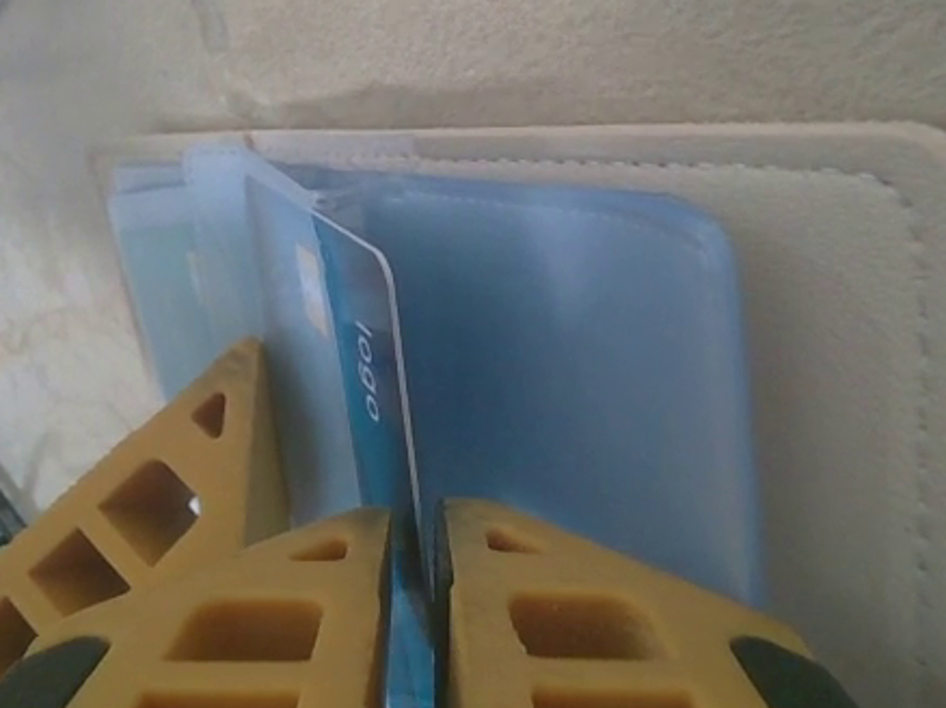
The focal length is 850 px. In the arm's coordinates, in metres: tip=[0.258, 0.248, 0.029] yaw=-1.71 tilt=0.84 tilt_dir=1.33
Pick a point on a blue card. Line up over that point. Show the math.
Blue card: at (363, 370)
Spot straight below the gripper: (435, 531)
Error right in the picture ≈ -0.013 m
Error up in the picture ≈ 0.014 m
Picture right, in the arm's axes = (cos(yaw), sin(yaw)) = (cos(-1.71), sin(-1.71)) = (-0.139, -0.990)
Picture up, in the arm's axes = (-sin(yaw), cos(yaw)) = (0.990, -0.139)
Move = error right × picture right + error up × picture up = -0.013 × (-0.139, -0.990) + 0.014 × (0.990, -0.139) = (0.016, 0.011) m
Target = tip + move = (0.258, 0.248) + (0.016, 0.011) = (0.274, 0.259) m
Length of the move = √(0.016² + 0.011²) = 0.019 m
Lined up already (within 0.02 m)? 0.019 < 0.02, so yes
